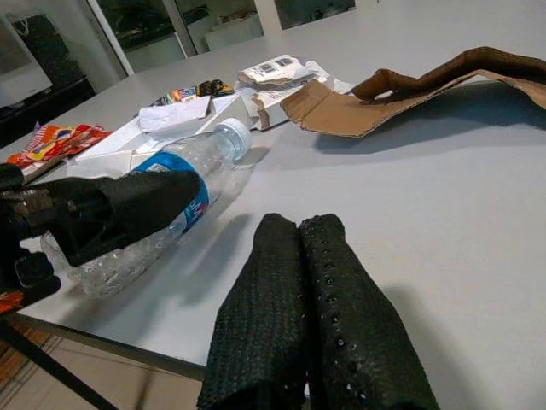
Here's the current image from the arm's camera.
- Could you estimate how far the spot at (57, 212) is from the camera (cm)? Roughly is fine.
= 13
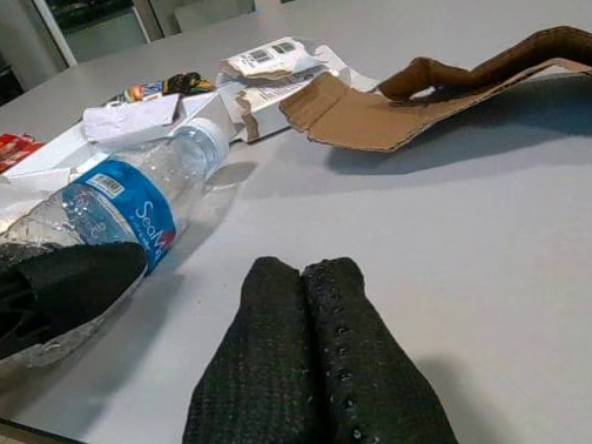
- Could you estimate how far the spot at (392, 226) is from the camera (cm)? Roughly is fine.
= 20
